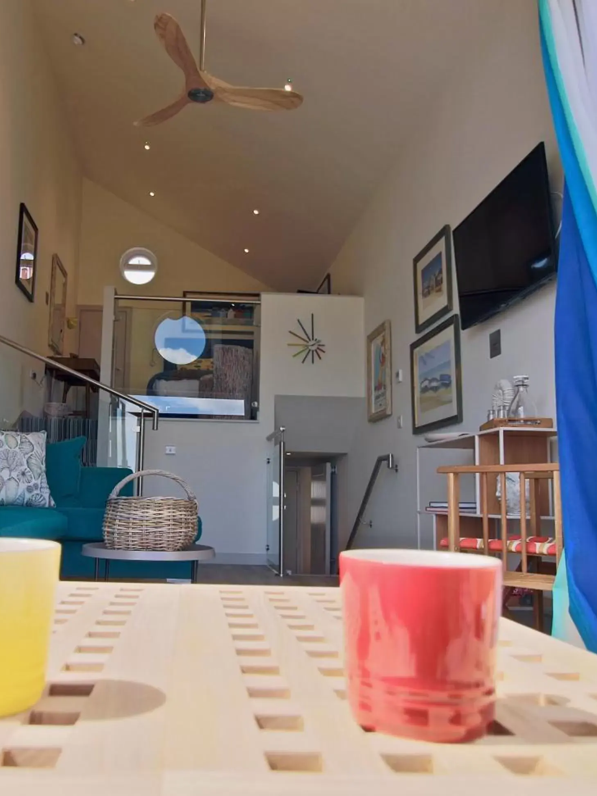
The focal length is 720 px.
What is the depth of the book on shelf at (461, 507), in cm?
348.8
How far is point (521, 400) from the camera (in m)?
3.273
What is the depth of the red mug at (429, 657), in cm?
38.6
